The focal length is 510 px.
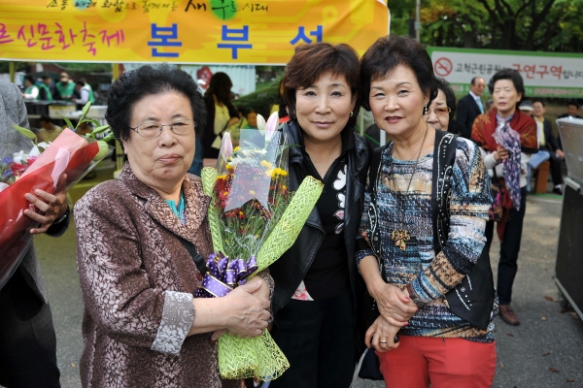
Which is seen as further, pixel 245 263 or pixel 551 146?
pixel 551 146

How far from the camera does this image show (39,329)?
2.24m

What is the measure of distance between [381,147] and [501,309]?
2827 mm

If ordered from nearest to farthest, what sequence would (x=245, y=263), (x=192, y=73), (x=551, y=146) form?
1. (x=245, y=263)
2. (x=551, y=146)
3. (x=192, y=73)

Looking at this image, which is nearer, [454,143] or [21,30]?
[454,143]

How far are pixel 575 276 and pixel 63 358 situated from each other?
399 centimetres

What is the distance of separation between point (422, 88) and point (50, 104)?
13.8 metres

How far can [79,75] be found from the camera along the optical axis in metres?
23.4

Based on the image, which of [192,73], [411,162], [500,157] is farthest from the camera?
[192,73]

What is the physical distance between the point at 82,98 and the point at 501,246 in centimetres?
1478

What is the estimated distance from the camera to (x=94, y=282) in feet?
4.93

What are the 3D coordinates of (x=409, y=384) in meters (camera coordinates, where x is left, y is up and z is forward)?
(-0.50, -0.81, 2.14)

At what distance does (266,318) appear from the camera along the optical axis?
68.8 inches

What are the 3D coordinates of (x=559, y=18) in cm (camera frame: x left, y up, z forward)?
(-714, 468, 1352)

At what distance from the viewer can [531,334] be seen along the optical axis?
4.14 m

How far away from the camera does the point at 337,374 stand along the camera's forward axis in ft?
7.98

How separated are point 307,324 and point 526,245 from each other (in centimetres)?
500

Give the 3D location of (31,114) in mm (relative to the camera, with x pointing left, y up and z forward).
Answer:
(6728, 2050, 13125)

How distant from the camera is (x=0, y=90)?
2.27 meters

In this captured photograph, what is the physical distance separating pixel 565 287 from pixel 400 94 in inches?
125

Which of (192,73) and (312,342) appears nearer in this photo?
(312,342)

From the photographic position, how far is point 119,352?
5.31 feet

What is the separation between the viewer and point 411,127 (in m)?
2.03
